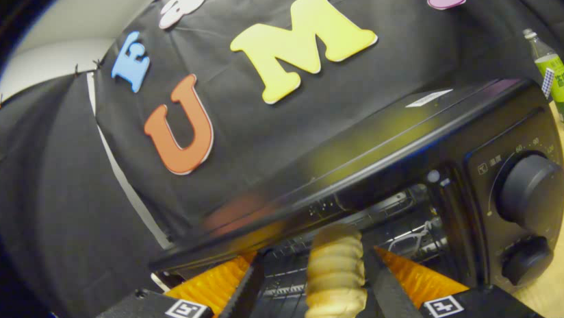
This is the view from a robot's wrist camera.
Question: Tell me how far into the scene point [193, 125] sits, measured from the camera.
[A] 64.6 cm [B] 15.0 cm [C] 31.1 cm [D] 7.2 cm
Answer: [A]

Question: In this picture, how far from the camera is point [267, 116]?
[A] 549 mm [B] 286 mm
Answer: [A]

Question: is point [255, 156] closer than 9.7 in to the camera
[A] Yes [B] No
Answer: [B]

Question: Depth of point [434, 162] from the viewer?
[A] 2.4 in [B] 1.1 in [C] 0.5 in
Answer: [A]

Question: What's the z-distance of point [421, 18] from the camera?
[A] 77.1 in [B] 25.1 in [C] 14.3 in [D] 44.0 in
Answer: [C]

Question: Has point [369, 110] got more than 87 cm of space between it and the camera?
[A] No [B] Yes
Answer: [A]

